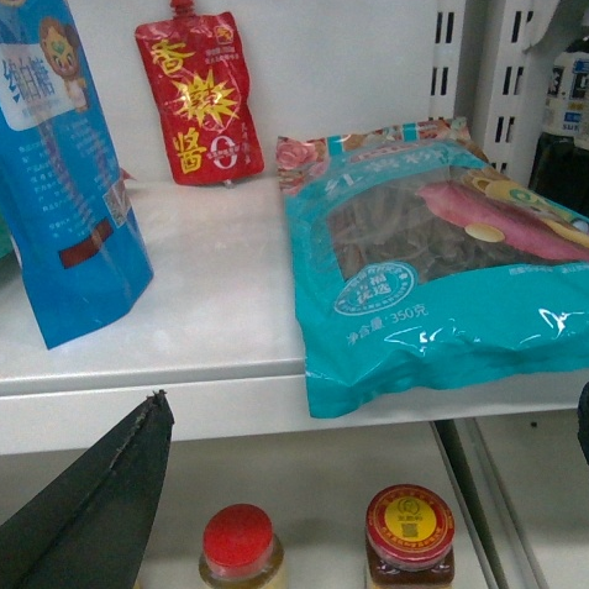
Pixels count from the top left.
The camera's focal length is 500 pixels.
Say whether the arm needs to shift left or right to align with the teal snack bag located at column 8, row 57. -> left
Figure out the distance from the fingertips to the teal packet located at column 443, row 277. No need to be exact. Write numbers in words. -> fifteen centimetres
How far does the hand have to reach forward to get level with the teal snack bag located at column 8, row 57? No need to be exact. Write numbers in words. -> sixteen centimetres
